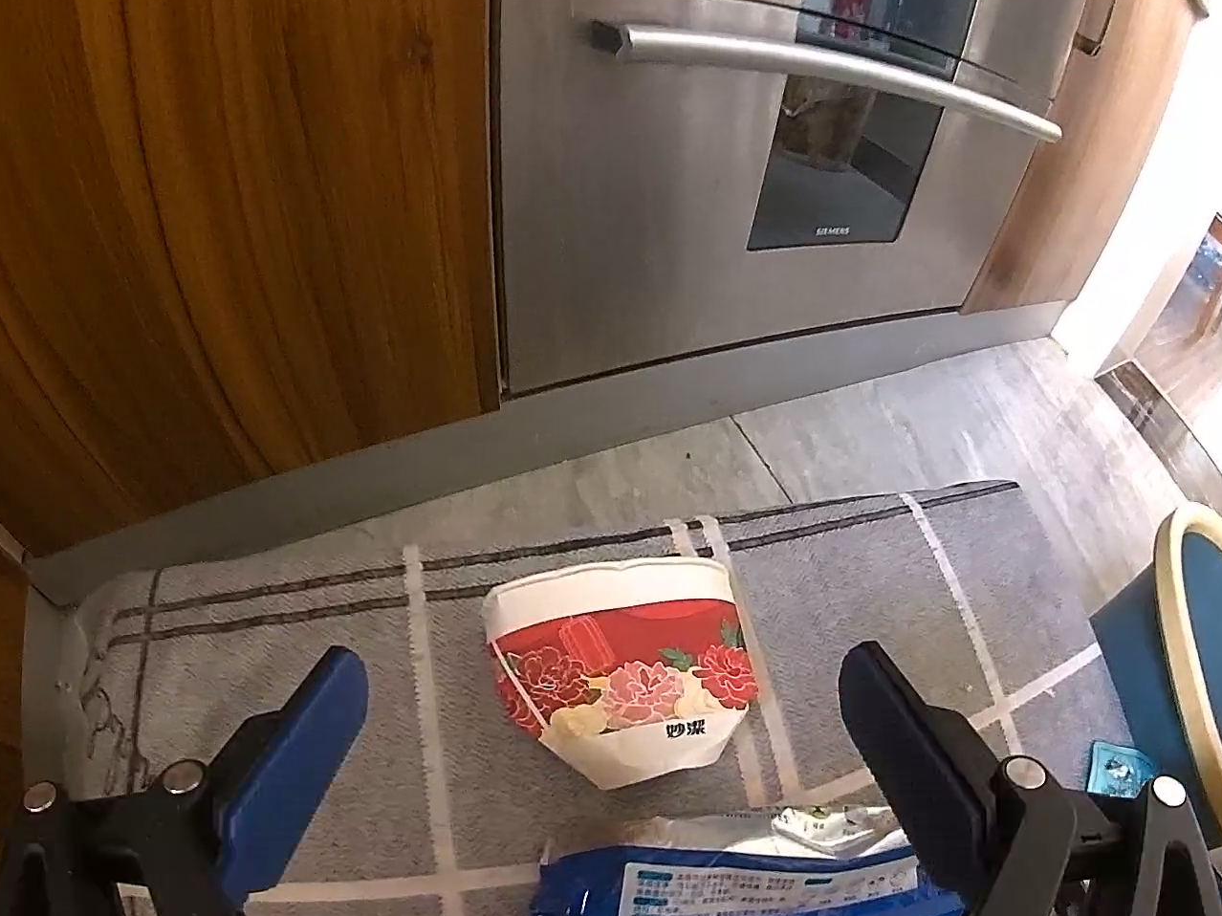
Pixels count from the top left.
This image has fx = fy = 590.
### Before the grasp: does the paper cup near (621,668) fit within a 50mm grip aperture?
(a) Yes
(b) No
(b)

### Along the viewing direction, how far away is the paper cup near (621,668)?
(a) 635mm
(b) 1149mm
(c) 194mm
(d) 351mm
(c)

